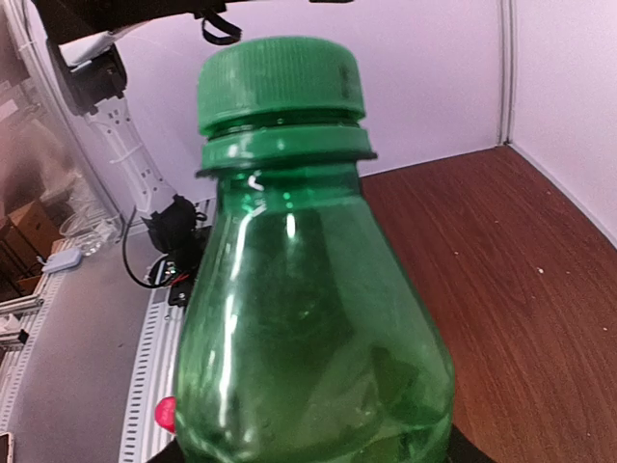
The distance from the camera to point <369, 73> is 0.61 m.
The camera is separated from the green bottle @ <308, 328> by 0.05 m.
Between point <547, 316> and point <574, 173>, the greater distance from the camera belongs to point <574, 173>.
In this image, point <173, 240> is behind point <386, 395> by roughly 0.46 m.
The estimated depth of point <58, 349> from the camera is 0.49 m.
